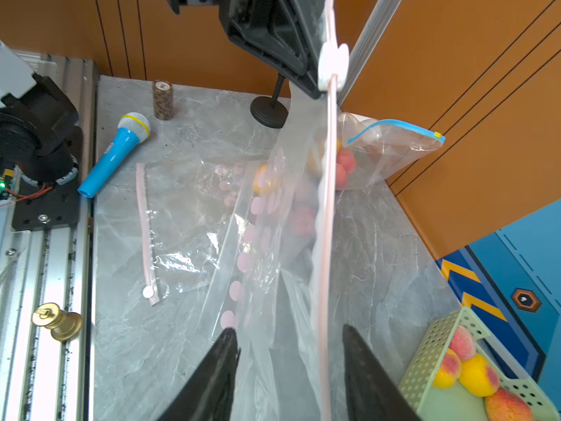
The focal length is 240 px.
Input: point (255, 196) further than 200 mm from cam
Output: yes
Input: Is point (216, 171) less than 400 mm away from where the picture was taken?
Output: no
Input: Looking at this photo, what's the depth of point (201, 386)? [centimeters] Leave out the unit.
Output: 6.8
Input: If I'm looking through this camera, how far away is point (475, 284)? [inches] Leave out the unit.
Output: 21.9
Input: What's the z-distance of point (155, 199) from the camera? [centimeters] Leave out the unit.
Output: 44.0
